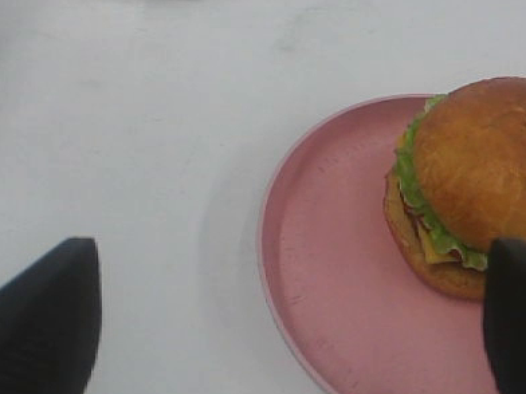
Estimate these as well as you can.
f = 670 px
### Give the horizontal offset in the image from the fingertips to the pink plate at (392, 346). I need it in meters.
Right 0.055 m

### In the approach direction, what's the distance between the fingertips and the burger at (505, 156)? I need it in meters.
~0.184 m

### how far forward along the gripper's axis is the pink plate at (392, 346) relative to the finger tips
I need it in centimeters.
~18.3 cm

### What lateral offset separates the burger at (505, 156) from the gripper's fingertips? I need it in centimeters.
Right 10.2 cm

